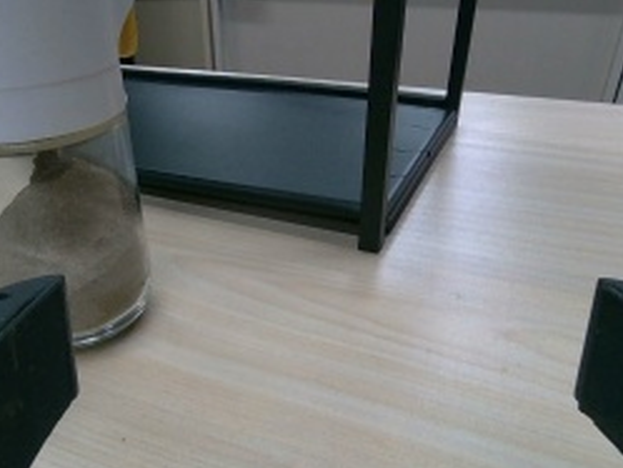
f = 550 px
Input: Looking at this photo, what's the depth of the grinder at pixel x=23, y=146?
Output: 199 mm
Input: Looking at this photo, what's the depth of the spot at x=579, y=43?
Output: 1320 mm
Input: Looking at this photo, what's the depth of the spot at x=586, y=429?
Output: 214 mm
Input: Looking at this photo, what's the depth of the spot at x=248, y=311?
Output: 275 mm
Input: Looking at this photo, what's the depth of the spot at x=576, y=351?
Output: 254 mm
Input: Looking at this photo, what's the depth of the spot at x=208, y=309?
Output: 277 mm
